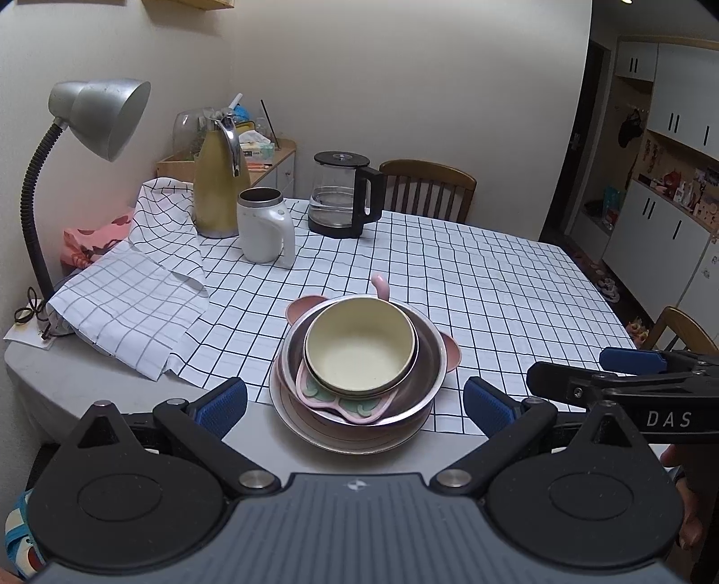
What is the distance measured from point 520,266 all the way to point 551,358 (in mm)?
331

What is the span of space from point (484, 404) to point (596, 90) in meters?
3.696

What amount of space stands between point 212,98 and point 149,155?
0.490 meters

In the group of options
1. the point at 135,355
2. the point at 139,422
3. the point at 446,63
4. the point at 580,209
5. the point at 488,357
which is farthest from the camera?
the point at 580,209

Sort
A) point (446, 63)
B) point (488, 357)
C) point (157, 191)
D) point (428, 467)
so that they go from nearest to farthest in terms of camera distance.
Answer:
point (428, 467) → point (488, 357) → point (157, 191) → point (446, 63)

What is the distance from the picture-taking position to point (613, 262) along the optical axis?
7.295 ft

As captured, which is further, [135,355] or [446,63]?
[446,63]

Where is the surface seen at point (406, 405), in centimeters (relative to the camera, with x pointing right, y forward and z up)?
(5.1, 32.9, -10.9)

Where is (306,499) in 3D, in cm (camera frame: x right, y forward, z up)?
(-0.9, 5.3, -3.7)

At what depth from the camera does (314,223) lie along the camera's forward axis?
0.769 metres

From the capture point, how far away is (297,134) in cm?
139.1

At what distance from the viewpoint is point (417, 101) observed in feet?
4.158

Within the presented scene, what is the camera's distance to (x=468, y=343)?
532mm

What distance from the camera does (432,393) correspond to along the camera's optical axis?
0.339 metres

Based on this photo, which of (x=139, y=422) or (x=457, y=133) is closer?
(x=139, y=422)

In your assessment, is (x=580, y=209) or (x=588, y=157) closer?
(x=588, y=157)

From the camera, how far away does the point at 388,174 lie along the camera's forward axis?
1.415m

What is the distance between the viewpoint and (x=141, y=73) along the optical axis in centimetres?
68.0

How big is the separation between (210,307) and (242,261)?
0.155m

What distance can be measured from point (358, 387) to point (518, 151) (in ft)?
4.839

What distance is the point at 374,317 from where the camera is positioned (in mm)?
378

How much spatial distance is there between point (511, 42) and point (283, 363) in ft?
5.144

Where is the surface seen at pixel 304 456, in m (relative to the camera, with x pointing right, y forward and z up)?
(-0.058, 0.348, -0.179)
